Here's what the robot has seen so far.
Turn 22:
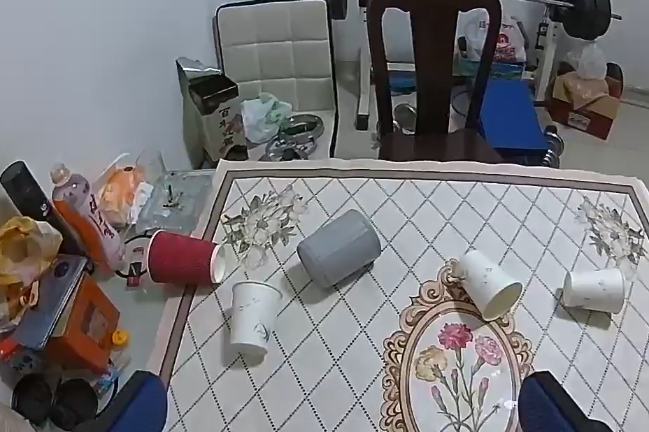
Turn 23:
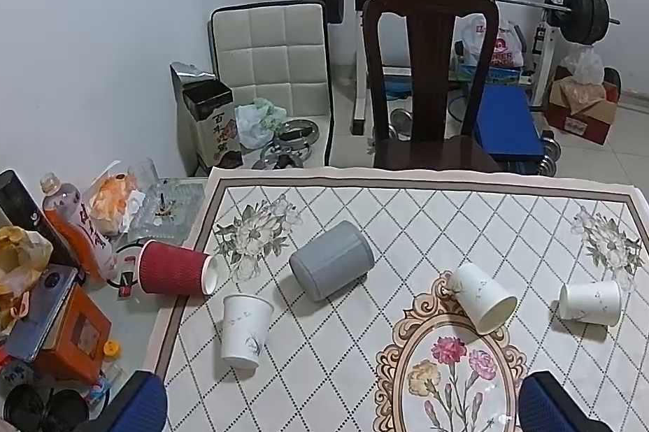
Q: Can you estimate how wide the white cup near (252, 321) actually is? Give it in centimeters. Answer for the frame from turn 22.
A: approx. 5.9 cm
